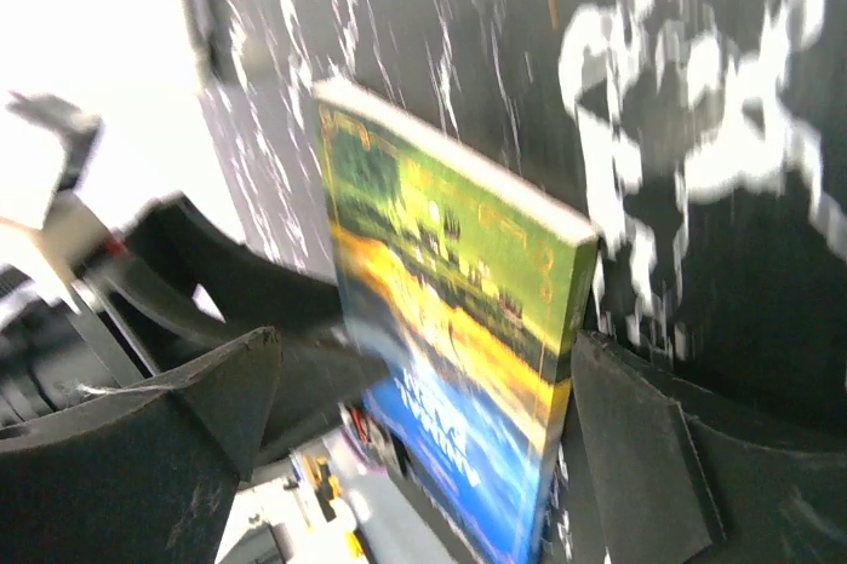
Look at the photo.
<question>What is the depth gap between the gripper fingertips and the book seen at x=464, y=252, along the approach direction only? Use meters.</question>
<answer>0.035 m</answer>
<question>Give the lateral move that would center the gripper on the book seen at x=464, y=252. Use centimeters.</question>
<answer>right: 1.3 cm</answer>
